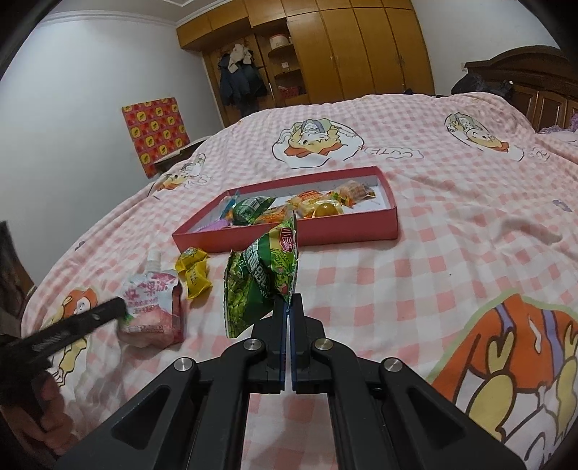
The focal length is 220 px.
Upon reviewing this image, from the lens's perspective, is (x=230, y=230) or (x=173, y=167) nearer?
(x=230, y=230)

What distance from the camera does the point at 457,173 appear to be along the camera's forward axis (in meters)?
0.316

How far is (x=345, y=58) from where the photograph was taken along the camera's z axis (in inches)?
72.82

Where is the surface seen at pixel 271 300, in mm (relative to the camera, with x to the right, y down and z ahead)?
(-10, 32, 119)

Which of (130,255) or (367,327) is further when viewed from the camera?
(130,255)

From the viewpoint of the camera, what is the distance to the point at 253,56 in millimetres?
2294

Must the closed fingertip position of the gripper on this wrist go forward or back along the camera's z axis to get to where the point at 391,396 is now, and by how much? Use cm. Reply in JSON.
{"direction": "back", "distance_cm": 7.9}

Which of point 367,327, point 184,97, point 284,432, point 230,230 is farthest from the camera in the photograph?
point 184,97

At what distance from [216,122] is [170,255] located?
11.108 feet

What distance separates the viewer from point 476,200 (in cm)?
23.1

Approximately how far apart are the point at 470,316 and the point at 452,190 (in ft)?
0.782

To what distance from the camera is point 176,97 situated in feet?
6.685

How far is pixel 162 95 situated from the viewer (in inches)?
70.56

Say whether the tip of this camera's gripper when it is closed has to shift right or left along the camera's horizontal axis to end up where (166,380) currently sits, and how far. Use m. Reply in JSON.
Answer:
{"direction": "left", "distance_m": 0.041}

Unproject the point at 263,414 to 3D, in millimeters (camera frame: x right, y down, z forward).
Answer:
(-17, 111, 113)

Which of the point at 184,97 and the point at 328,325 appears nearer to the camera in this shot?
the point at 328,325

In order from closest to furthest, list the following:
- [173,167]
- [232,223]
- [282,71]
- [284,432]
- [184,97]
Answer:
[284,432] < [232,223] < [173,167] < [184,97] < [282,71]

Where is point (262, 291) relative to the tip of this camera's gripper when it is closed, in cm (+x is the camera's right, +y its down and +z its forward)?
(-1.6, -1.0, -0.9)

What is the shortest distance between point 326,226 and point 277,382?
0.535 ft

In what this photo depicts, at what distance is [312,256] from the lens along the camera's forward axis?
21.6 centimetres

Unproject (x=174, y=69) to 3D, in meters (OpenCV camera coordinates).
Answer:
(-1.468, -2.196, 1.884)

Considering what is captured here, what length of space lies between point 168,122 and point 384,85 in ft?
8.312

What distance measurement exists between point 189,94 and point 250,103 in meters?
0.906

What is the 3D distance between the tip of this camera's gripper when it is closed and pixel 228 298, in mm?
40

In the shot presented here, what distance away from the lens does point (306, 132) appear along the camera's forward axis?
0.646 m

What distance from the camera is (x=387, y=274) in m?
0.175

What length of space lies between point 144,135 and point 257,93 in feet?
5.715
